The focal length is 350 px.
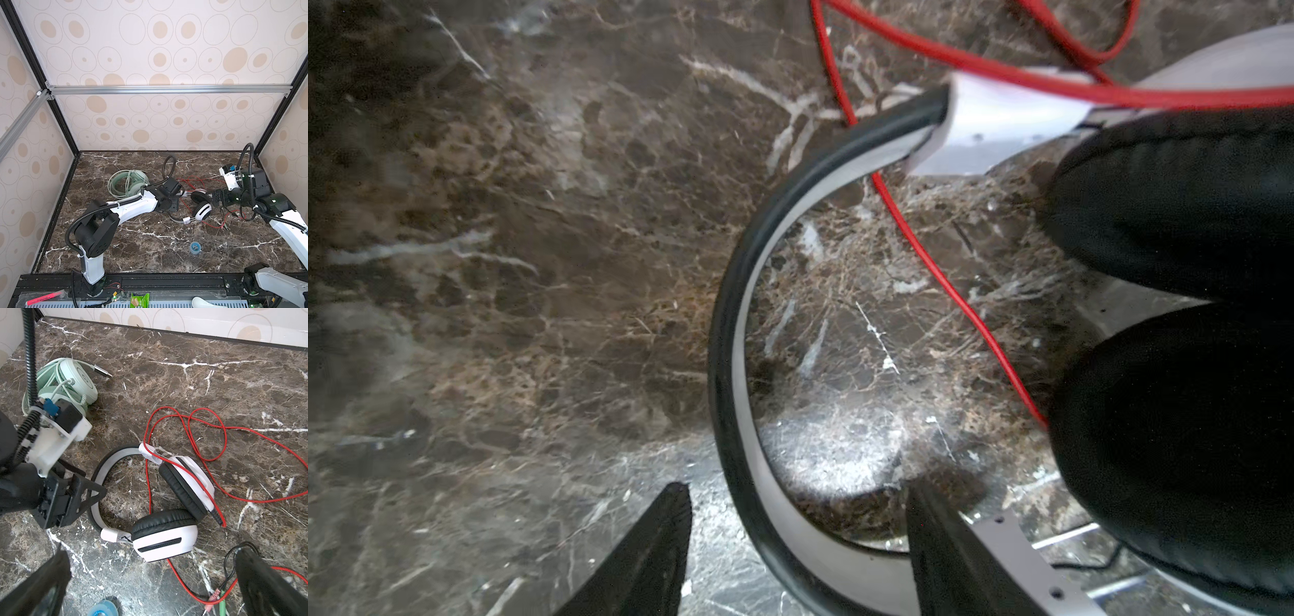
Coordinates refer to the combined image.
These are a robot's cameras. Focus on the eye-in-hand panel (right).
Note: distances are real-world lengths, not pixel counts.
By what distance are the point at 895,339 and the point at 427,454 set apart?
176 millimetres

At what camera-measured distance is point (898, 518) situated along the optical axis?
79 mm

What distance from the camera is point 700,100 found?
0.129m

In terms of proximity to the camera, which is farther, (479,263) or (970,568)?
(479,263)

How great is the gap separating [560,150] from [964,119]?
130 mm

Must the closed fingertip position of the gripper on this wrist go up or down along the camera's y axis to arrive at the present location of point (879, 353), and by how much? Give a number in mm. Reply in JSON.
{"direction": "up", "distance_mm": 33}

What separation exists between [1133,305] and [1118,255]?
55 mm

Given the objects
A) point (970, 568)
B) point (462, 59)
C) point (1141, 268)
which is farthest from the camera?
point (1141, 268)

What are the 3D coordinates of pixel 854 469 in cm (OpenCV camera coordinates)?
(2.5, 6.5, 14.7)

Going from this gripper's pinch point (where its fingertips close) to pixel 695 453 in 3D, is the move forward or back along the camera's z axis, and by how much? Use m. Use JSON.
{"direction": "forward", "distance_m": 0.041}

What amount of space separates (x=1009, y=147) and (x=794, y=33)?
0.091m

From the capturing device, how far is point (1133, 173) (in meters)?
0.098

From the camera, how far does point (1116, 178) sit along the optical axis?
4.03 inches

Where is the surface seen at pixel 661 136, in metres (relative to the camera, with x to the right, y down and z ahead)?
(-0.050, -0.059, 0.127)

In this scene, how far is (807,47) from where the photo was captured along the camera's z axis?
135 mm

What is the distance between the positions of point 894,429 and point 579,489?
126mm

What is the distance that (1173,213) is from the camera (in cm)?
10.0

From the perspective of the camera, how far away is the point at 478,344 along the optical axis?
4.72 inches

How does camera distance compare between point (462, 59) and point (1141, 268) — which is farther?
point (1141, 268)

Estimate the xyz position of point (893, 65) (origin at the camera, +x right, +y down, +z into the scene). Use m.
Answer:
(0.040, -0.093, 0.141)

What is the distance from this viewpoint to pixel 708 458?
0.136 m

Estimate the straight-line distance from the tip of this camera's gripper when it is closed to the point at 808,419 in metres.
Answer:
0.049

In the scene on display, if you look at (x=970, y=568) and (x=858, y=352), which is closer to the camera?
(x=970, y=568)

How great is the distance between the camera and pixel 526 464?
0.125 meters

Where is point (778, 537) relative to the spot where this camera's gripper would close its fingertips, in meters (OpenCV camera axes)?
(-0.005, 0.016, 0.013)

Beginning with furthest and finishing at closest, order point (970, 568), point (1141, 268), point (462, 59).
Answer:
point (1141, 268) → point (462, 59) → point (970, 568)

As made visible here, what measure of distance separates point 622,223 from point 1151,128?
164 mm
